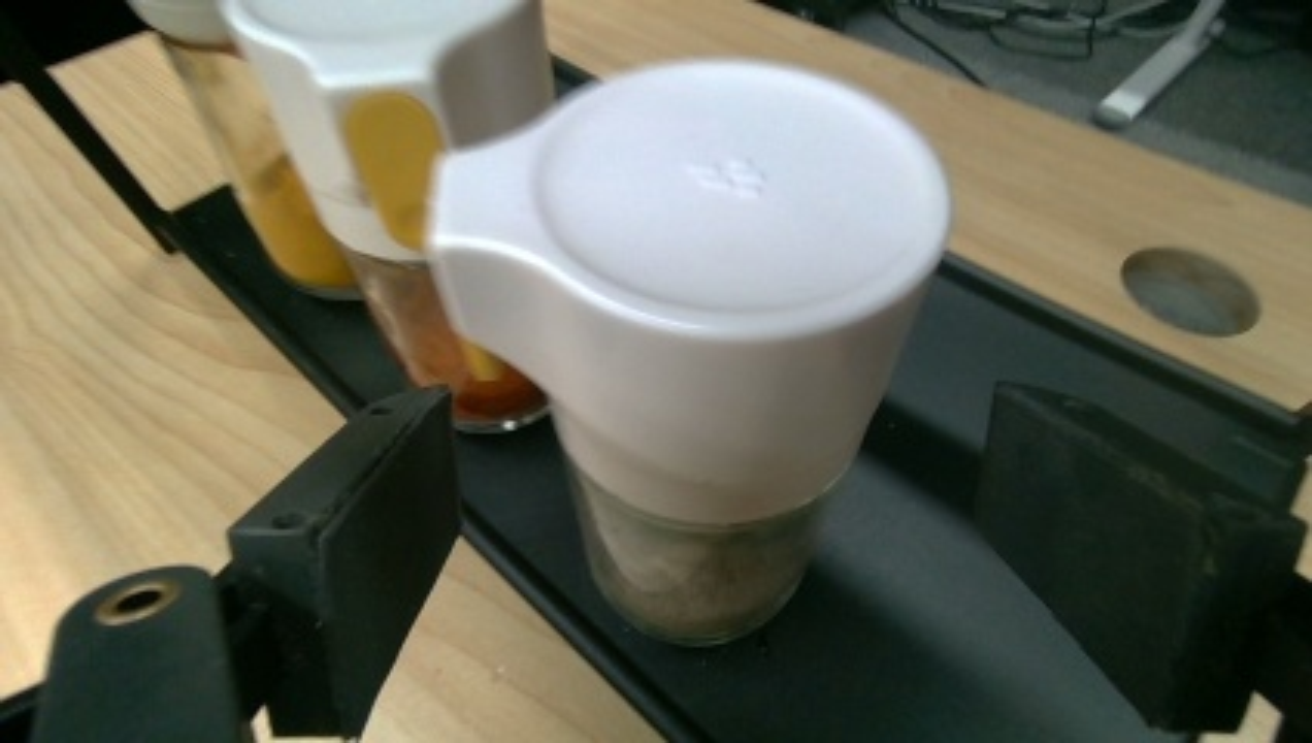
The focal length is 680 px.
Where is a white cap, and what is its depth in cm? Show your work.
Pixel: (685, 239)
Edge pixels: (441, 171), (892, 359)
Apparent span = √((892 − 441)² + (359 − 171)²) = 489 px
Actual span ≈ 6.8 cm
Distance = focal length × actual span ÷ apparent span = 680 × 6.8 ÷ 489 = 9.5 cm
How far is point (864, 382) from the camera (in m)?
0.10
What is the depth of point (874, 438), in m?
0.21
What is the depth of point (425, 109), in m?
0.11
